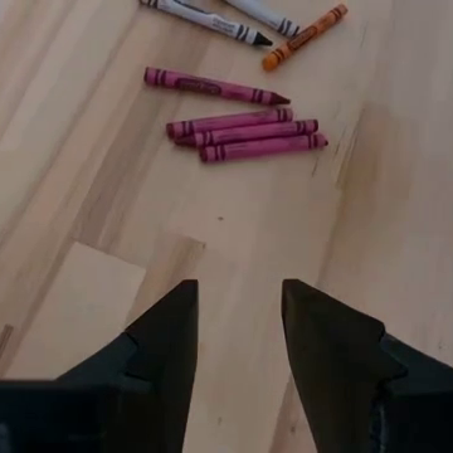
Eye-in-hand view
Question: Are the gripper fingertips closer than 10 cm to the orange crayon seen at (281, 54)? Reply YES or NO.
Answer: NO.

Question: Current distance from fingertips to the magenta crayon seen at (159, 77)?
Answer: The straight-line distance between the gripper tips and the magenta crayon seen at (159, 77) is 18.1 cm.

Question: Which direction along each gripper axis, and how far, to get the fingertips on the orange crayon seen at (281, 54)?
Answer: Measured from the fingertips in the gripper's own frame, the orange crayon seen at (281, 54) lies 3.6 cm to the right, 7.3 cm up and 19.4 cm forward.

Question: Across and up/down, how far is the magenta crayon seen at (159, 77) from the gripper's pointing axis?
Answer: In the end effector's frame, pointing the fingers straight at the magenta crayon seen at (159, 77) calls for a shift of 4.2 cm to the left and 5.8 cm up.

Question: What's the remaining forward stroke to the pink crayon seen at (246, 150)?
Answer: Along the tool axis, the pink crayon seen at (246, 150) sits beyond the tool tip by 14.9 cm.

